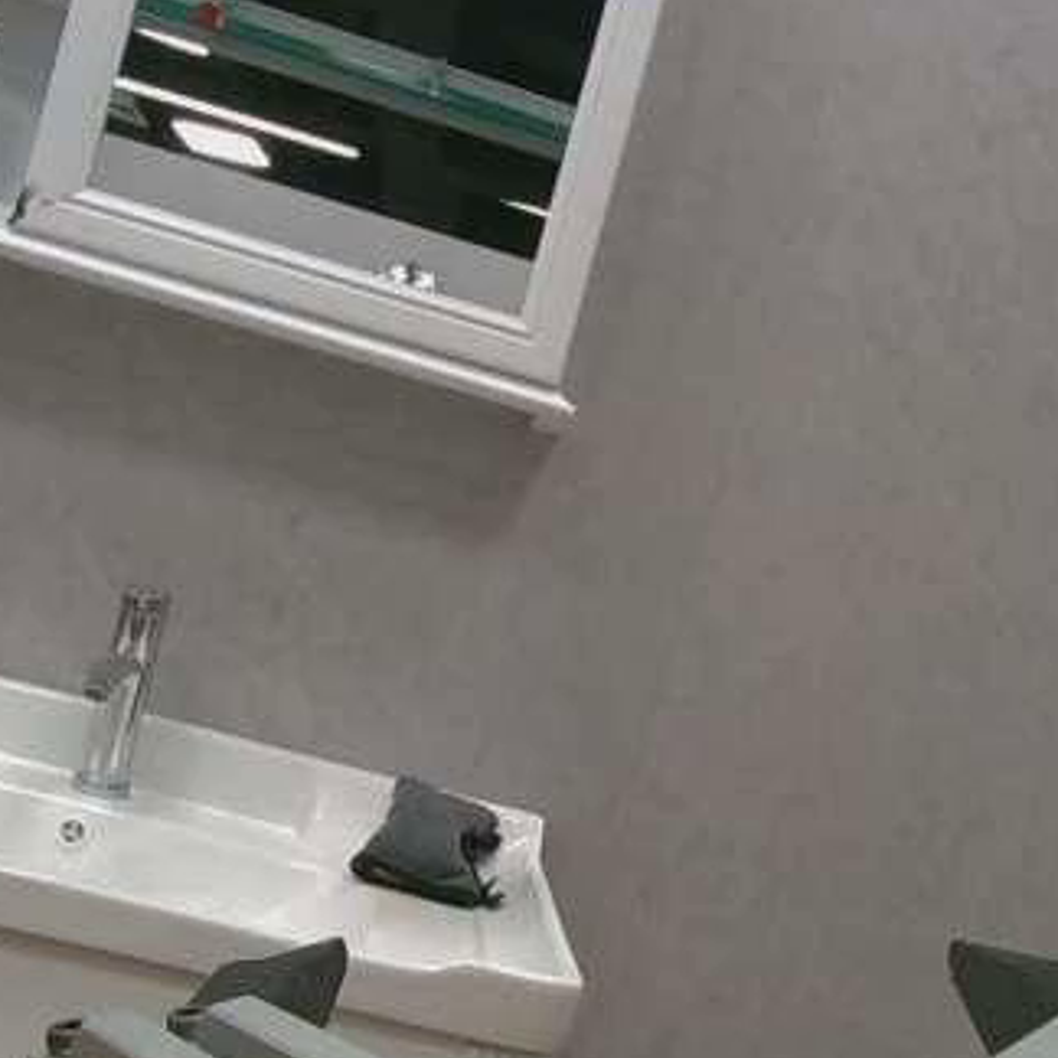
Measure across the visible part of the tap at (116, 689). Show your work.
Real span ≈ 18.4 cm
Edge pixels: (95, 791), (138, 590)
Span in the image = sqrt((138 - 95)^2 + (791 - 590)^2) = 206 px
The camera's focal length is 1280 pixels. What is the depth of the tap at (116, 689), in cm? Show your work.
Distance = focal length * real span / span in the image = 1280 * 18.4 / 206 = 114.3 cm
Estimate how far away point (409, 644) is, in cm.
122.1
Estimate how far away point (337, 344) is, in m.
1.082
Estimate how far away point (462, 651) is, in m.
1.227
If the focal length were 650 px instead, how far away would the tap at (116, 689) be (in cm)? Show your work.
Distance = focal length * real span / span in the image = 650 * 18.4 / 206 = 58.1 cm
